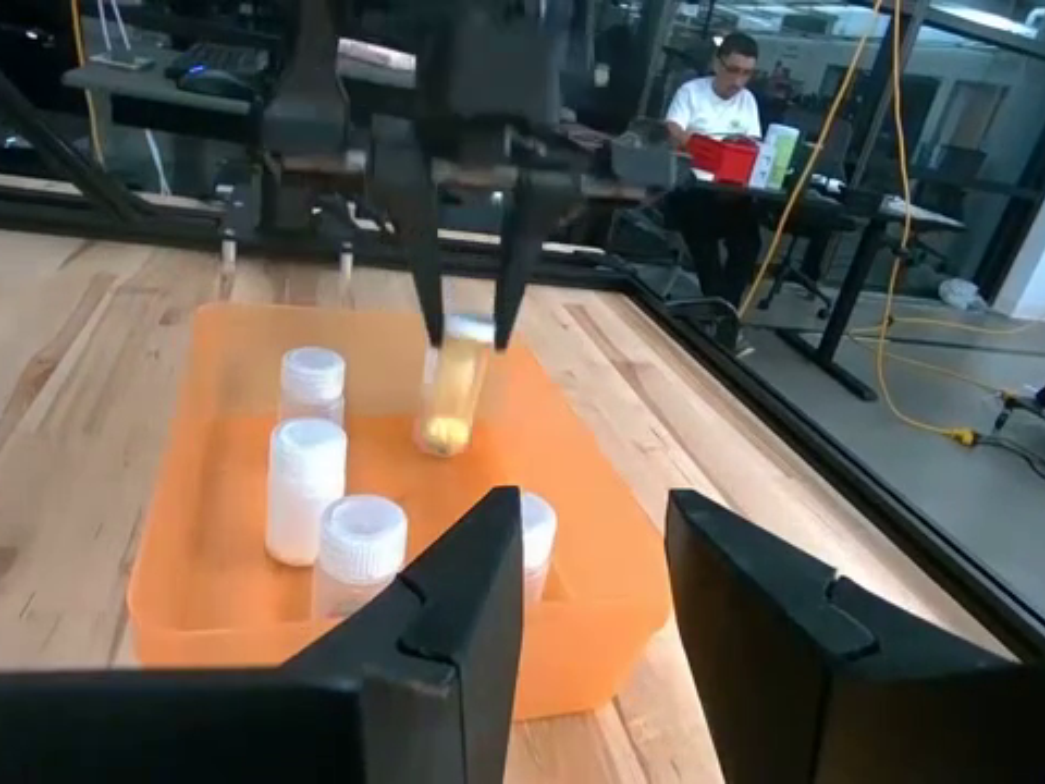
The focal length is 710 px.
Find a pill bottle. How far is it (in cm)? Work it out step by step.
Position in the image: (310, 438)
Endpoints: (301, 565), (310, 420)
Apparent size = √((310 - 301)² + (565 - 420)²) = 145 px
True size ≈ 6.7 cm
Distance = focal length × true size / apparent size = 710 × 6.7 / 145 = 32.8 cm
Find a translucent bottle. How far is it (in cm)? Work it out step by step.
Position in the image: (453, 366)
Endpoints: (425, 376), (480, 391)
Apparent size = √((480 - 425)² + (391 - 376)²) = 57 px
True size ≈ 2.9 cm
Distance = focal length × true size / apparent size = 710 × 2.9 / 57 = 36.1 cm
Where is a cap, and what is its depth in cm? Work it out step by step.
Position in the image: (536, 512)
Endpoints: (538, 497), (538, 567)
Apparent size = 567 - 497 = 70 px
True size ≈ 2.8 cm
Distance = focal length × true size / apparent size = 710 × 2.8 / 70 = 28.4 cm
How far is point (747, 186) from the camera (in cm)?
245.7
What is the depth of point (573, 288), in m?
0.791
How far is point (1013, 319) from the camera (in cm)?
399.9
